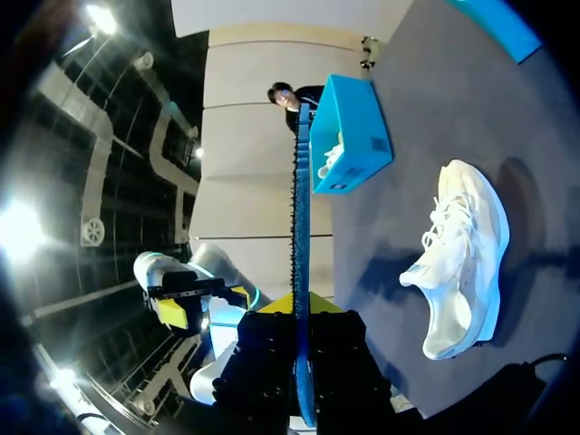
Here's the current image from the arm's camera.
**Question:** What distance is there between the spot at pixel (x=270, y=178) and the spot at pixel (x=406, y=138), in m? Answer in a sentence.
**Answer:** The spot at pixel (x=406, y=138) lies at a distance from the spot at pixel (x=270, y=178) of about 1.694 metres.

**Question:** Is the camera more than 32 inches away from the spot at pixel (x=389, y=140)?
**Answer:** no

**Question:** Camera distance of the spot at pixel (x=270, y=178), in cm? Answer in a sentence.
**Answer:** The estimated depth of the spot at pixel (x=270, y=178) from the camera is 194.2 centimetres.

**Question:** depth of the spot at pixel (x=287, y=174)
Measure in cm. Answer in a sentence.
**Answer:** From the lens, the spot at pixel (x=287, y=174) is about 199.3 centimetres away.

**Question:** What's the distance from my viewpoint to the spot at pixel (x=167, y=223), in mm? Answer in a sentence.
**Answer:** The distance between the lens and the spot at pixel (x=167, y=223) is 4465 millimetres.

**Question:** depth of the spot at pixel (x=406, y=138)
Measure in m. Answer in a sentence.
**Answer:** From the lens, the spot at pixel (x=406, y=138) is about 0.372 metres away.

